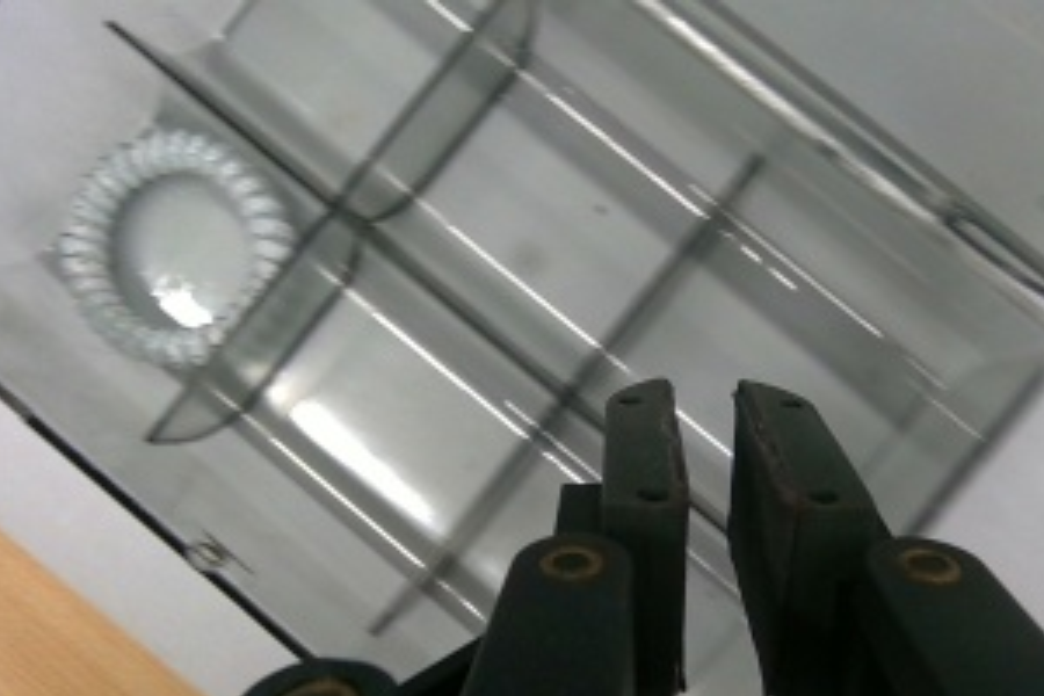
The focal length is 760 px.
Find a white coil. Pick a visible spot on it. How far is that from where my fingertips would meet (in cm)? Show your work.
Where the fingertips would meet: pixel (698, 461), depth ≈ 11.2 cm
White coil: pixel (165, 151), depth ≈ 17.1 cm
Ahead = object depth - fingertip depth = 17.1 - 11.2 = 5.9 cm
Right of the fingertips ≈ -11.7 cm
Down from the fingertips ≈ -6.7 cm
Total distance = sqrt(ahead^2 + right^2 + down^2) = sqrt(5.9^2 + (-11.7)^2 + (-6.7)^2) = 14.7 cm
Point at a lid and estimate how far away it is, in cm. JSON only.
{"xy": [1031, 113], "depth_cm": 16.4}
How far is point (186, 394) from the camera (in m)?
0.171
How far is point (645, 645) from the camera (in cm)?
8.0
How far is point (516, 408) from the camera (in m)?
0.169
